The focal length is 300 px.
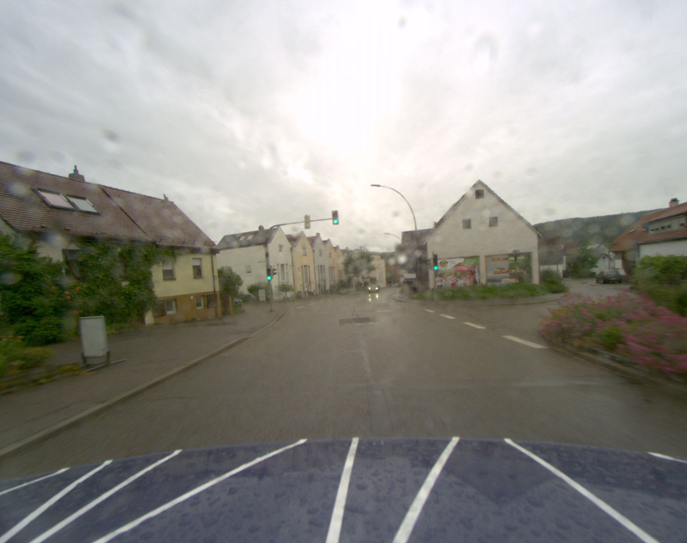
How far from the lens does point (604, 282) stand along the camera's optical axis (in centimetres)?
3142

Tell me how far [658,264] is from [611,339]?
2525 centimetres

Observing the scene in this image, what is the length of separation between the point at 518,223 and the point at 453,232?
5188mm

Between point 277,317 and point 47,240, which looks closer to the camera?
point 47,240

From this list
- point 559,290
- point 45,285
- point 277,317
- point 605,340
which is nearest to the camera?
point 605,340

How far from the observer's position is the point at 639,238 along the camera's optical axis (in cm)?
3128

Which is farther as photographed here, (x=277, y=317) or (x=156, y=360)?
(x=277, y=317)

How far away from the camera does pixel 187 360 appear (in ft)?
23.1

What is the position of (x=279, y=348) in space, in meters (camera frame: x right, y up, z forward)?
(-1.80, -2.21, 8.40)

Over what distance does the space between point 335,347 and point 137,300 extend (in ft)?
37.2

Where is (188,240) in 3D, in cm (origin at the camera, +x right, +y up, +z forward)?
(-895, 176, 1779)

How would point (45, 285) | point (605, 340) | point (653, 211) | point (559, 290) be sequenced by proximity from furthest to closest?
point (653, 211)
point (559, 290)
point (45, 285)
point (605, 340)

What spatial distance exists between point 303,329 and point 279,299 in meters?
29.7

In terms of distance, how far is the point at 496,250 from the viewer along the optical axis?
79.3ft

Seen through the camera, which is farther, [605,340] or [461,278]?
[461,278]

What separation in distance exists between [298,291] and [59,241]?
108 feet

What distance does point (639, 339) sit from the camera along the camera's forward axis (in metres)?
4.75

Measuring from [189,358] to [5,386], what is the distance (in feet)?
9.69

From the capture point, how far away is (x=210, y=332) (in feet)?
39.0

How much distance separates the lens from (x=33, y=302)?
10.8 m

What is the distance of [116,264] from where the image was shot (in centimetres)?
1420

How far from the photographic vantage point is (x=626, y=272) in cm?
3318

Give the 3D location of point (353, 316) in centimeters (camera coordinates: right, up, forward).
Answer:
(57, -237, 1525)
